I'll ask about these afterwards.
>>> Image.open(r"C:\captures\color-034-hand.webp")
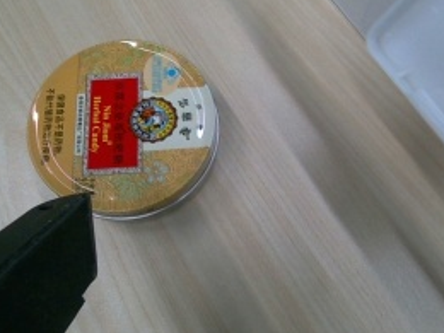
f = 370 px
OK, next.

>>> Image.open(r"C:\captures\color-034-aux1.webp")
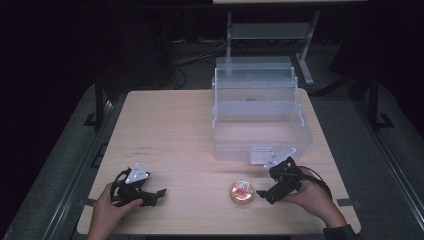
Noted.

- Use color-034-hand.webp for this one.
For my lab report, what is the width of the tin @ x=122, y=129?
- 7.0 cm.
